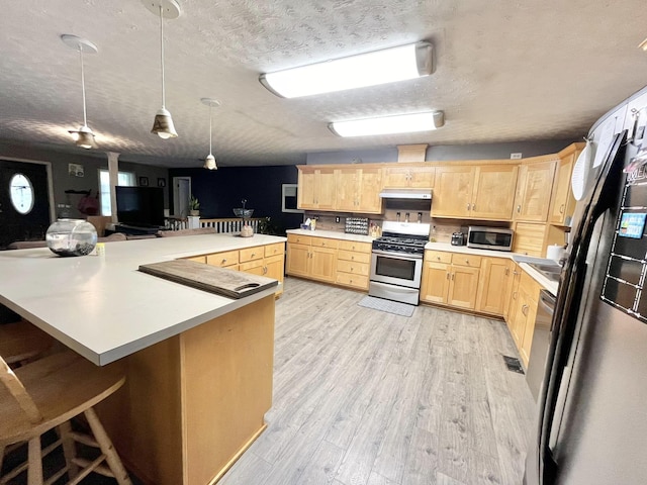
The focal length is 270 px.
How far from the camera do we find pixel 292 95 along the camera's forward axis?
2236 millimetres

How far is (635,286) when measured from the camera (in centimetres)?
72

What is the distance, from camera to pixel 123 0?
135 centimetres

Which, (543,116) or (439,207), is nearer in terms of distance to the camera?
(543,116)

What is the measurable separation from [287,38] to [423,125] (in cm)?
190

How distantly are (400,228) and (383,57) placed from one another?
3.06m

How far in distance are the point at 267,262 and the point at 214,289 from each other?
2.15 m

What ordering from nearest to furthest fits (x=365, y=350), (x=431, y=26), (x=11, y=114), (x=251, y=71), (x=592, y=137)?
1. (x=592, y=137)
2. (x=431, y=26)
3. (x=251, y=71)
4. (x=365, y=350)
5. (x=11, y=114)

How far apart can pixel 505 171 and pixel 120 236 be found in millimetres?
4958

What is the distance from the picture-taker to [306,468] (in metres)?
1.41

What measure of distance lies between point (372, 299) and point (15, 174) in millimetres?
8173

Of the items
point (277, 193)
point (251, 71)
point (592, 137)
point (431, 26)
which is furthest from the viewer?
point (277, 193)

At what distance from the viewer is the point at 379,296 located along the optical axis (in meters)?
4.08

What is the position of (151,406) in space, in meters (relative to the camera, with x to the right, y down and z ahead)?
(-0.77, 0.73, 1.19)

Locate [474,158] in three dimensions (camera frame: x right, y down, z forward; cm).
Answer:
(223, -124, 391)

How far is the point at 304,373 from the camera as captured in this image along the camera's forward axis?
2.20 metres

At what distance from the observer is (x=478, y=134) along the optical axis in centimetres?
339

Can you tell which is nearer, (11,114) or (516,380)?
(516,380)

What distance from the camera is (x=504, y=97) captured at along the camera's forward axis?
7.44ft

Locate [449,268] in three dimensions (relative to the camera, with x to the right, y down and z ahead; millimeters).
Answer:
(1719, 352, 3625)

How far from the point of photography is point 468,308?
3.55 metres

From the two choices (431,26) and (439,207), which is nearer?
(431,26)

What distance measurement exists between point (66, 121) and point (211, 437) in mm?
4745
